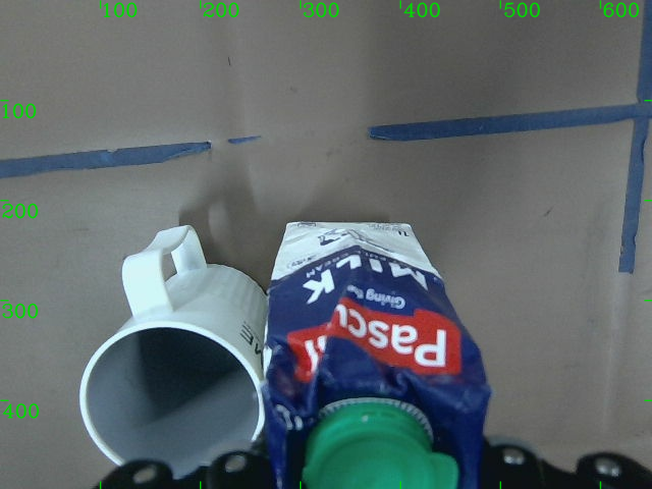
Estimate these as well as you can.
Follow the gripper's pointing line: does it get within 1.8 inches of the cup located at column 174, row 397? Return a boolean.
false

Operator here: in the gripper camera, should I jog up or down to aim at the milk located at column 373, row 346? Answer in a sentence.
To aim directly at the milk located at column 373, row 346, the end effector must shift, in its own camera frame, up.

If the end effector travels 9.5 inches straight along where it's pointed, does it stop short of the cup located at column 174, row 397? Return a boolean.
false

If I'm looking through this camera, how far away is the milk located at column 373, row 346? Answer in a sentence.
The milk located at column 373, row 346 has a depth from the camera of 5.2 inches.

